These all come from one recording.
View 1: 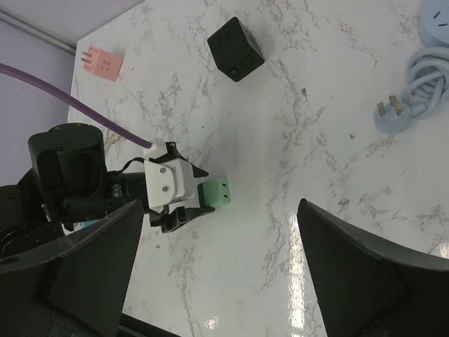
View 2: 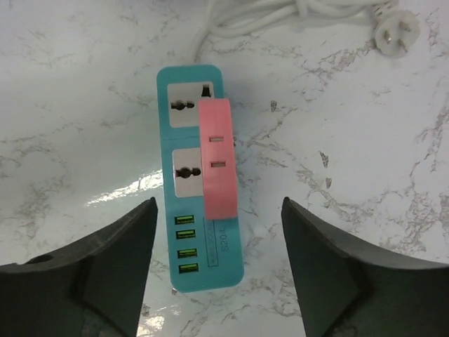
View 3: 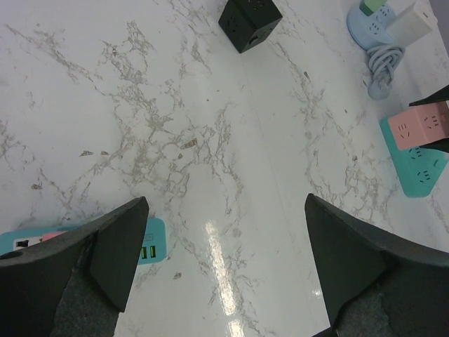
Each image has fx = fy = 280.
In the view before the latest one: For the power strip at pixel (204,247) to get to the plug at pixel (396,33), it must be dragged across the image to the right.
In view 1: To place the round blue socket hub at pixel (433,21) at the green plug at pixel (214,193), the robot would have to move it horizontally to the left in the image.
